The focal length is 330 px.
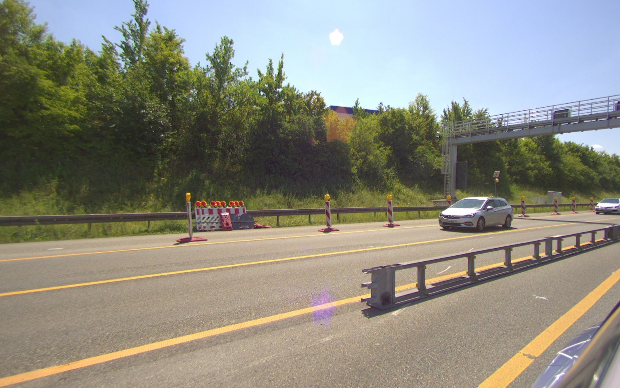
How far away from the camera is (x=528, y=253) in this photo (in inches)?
338

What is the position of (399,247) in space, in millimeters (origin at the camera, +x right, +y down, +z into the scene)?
(2589, 1490, 9482)

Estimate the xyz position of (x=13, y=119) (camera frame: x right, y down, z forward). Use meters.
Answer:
(-14.41, -3.50, 15.67)

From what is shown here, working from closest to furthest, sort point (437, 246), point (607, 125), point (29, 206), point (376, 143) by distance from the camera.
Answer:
point (437, 246) < point (29, 206) < point (607, 125) < point (376, 143)

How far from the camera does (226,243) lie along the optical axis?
33.1 feet

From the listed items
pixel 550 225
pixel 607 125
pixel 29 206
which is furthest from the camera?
pixel 607 125

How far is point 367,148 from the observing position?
29880 millimetres

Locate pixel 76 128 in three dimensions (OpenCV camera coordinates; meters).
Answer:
(-12.09, -3.25, 16.74)

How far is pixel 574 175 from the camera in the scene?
55252 millimetres

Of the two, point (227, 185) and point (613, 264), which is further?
point (227, 185)

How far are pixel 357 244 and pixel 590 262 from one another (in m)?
5.54

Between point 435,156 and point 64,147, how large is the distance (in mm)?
31216

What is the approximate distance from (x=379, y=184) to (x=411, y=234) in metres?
16.0

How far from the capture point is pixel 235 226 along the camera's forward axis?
47.2 feet

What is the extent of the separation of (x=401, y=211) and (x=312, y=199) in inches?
240

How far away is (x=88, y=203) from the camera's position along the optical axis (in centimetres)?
1499

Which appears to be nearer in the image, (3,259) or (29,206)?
(3,259)

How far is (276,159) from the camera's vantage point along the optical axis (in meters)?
23.9

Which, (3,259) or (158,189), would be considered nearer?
(3,259)

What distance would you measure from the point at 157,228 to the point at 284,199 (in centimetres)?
871

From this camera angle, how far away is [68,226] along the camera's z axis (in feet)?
37.8

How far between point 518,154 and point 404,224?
4172cm

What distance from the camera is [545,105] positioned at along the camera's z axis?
23.7 meters
